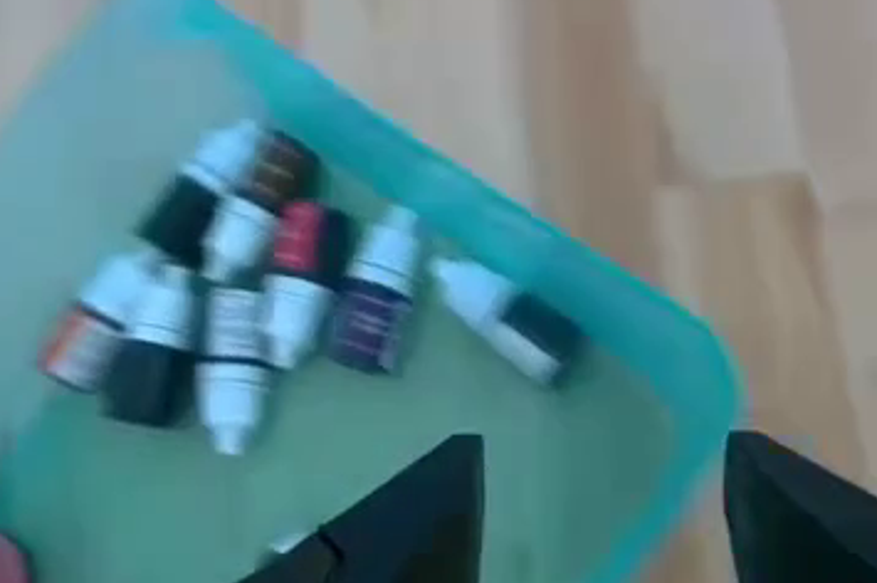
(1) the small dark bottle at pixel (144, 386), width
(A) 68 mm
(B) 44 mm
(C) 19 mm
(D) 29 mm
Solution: C
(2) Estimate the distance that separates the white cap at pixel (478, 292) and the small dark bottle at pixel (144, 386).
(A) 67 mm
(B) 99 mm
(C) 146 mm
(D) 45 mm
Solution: B
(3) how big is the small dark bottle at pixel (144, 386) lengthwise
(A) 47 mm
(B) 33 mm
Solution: A
